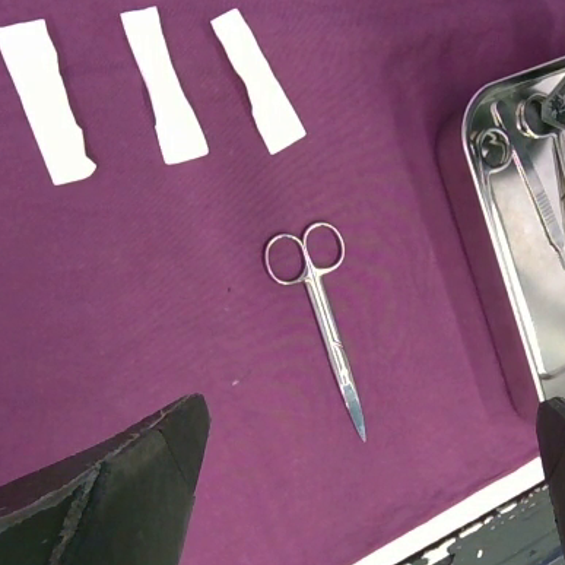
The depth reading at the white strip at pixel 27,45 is 26.3 centimeters.
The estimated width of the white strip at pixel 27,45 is 2.1 centimeters.
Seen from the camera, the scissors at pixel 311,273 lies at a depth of 33.5 centimeters.
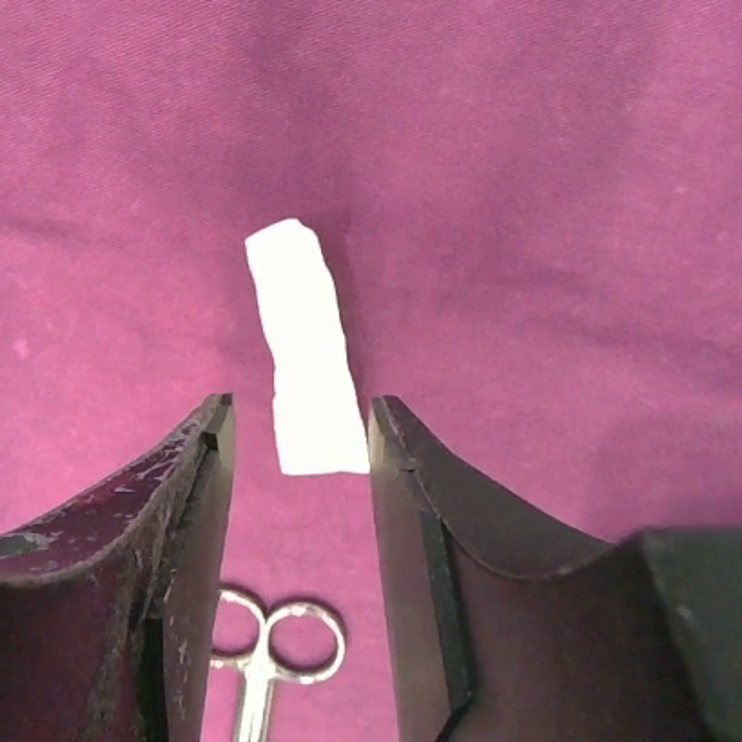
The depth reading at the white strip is 18.2 centimeters.
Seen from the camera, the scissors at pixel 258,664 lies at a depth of 21.5 centimeters.
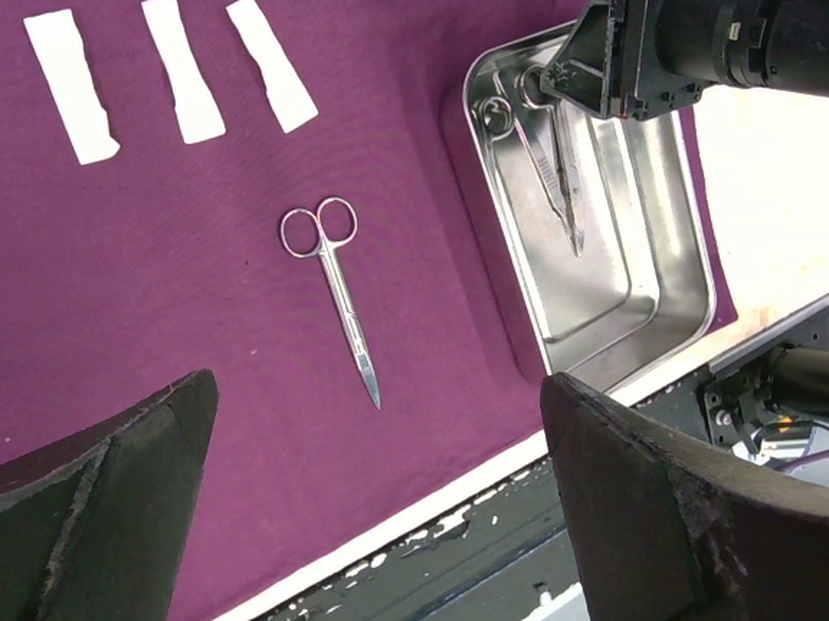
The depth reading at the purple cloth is 29.5 centimeters.
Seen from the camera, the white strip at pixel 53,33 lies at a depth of 27.5 centimeters.
